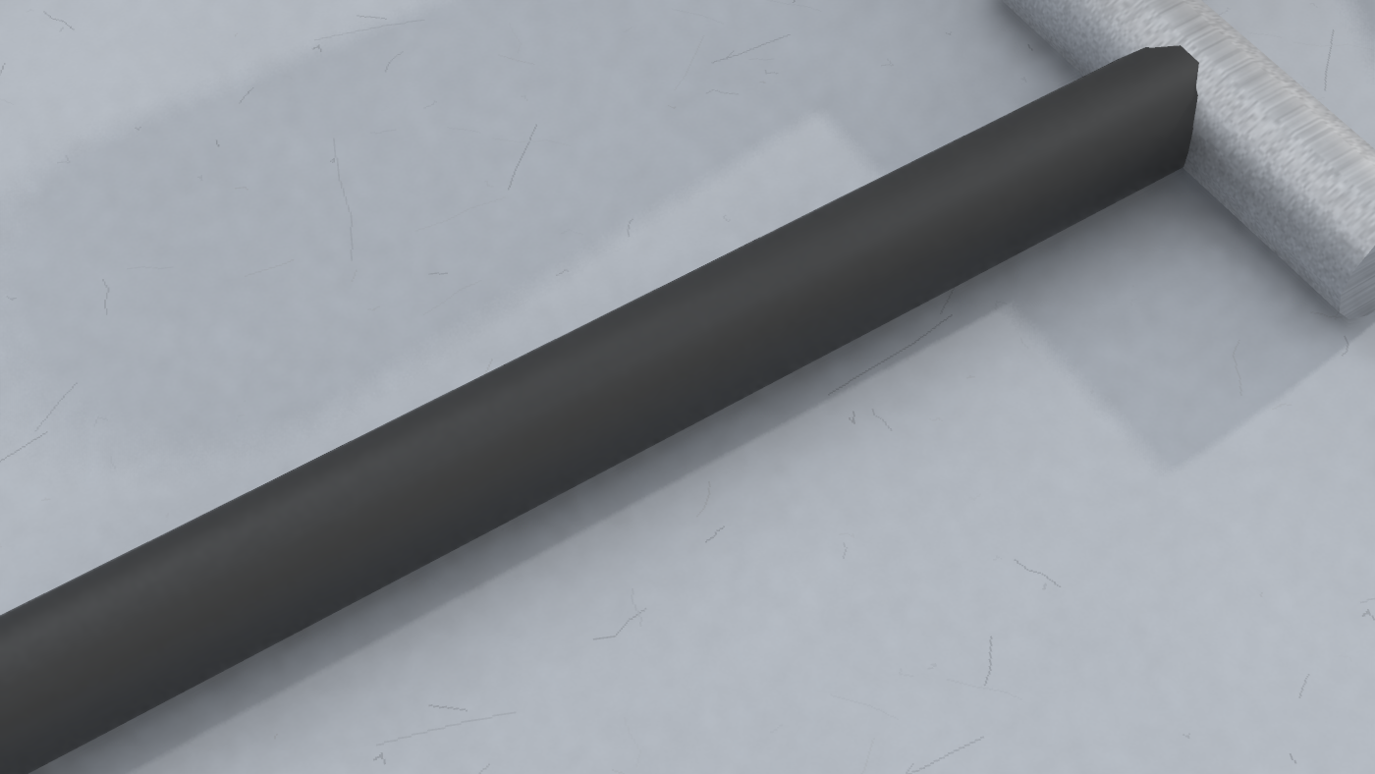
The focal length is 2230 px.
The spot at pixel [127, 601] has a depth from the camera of 35 centimetres.
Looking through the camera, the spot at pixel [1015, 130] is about 42 centimetres away.
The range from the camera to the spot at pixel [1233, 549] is 39 centimetres.
